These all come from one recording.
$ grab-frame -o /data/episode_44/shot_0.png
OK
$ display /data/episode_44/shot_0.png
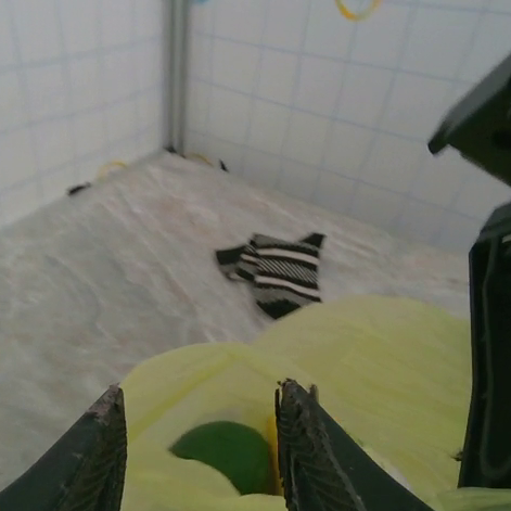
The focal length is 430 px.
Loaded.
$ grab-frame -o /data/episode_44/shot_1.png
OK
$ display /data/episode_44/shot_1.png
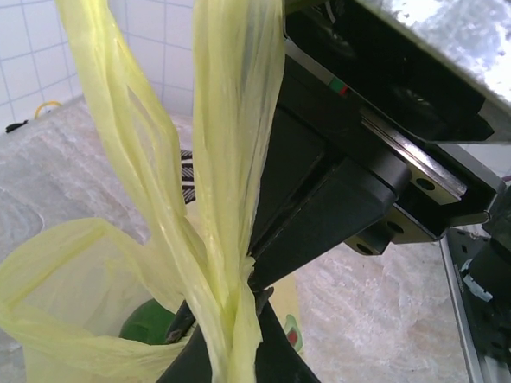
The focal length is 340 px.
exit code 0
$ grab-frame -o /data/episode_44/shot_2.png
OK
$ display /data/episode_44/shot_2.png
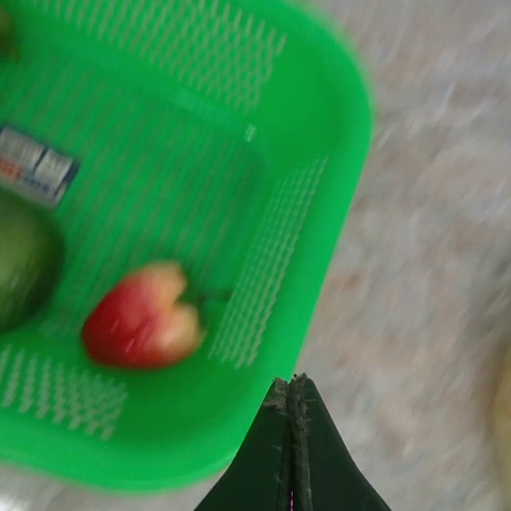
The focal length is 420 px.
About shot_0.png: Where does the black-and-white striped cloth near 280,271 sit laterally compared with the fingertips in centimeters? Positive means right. +9.7
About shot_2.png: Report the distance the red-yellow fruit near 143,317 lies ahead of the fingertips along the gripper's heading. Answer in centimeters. 11.7
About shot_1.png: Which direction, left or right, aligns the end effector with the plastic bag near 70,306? left
